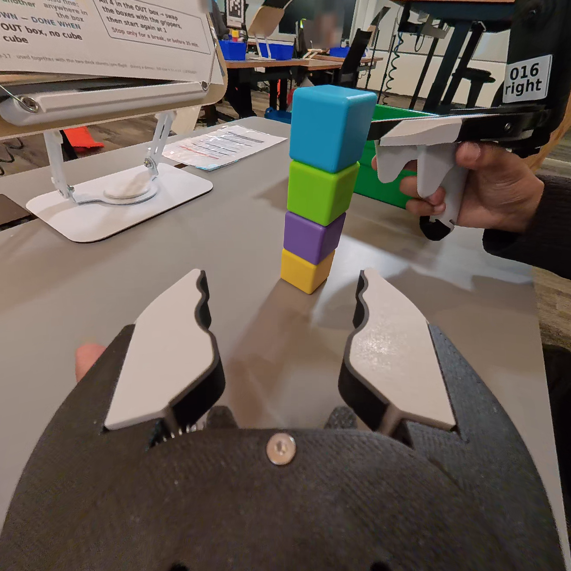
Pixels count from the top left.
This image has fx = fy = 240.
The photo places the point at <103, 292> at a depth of 0.242 metres.
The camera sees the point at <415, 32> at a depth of 1.409 metres.
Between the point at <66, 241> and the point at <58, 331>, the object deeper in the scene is the point at <66, 241>.
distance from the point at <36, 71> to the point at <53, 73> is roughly 0.011 metres
